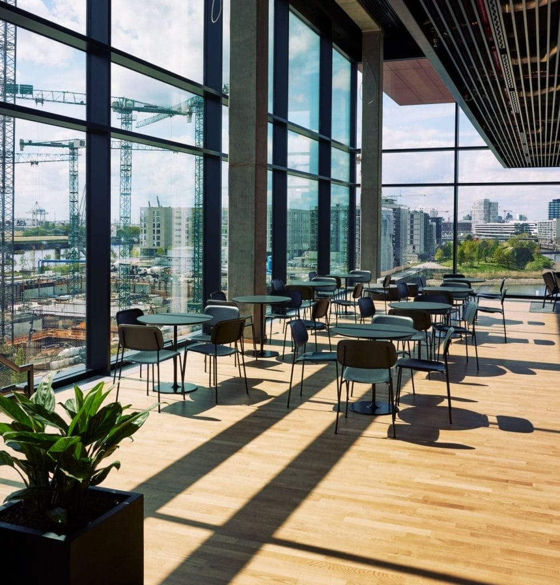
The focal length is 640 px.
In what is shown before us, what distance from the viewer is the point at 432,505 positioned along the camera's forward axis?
3.96 metres

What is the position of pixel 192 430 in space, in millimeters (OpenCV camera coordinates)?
(-754, 1186, 5488)

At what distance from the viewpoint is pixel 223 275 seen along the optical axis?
10.5 m

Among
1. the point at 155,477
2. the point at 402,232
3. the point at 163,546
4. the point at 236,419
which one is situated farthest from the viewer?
the point at 402,232

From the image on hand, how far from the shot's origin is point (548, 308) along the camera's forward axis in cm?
1498

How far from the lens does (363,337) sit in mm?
5895

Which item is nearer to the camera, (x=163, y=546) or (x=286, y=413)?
(x=163, y=546)

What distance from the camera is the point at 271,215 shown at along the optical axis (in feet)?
41.3

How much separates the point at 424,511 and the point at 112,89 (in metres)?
6.14

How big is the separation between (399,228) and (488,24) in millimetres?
12169

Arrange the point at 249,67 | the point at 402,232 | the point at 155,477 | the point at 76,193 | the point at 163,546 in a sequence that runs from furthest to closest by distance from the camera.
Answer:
the point at 402,232, the point at 249,67, the point at 76,193, the point at 155,477, the point at 163,546

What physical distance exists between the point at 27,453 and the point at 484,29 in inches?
205

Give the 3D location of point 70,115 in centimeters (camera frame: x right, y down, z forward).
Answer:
(-228, -193, 694)

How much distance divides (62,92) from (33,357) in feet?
9.30

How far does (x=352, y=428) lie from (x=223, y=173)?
584 centimetres

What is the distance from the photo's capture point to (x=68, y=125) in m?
6.91

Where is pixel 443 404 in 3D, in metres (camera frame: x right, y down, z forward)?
(1.65, 1.13, 6.46)

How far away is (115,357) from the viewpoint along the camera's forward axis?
785cm

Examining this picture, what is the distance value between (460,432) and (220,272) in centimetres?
564

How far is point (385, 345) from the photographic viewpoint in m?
5.15

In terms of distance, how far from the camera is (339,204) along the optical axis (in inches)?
655

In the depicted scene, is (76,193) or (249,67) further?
(249,67)

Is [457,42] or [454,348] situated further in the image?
[454,348]
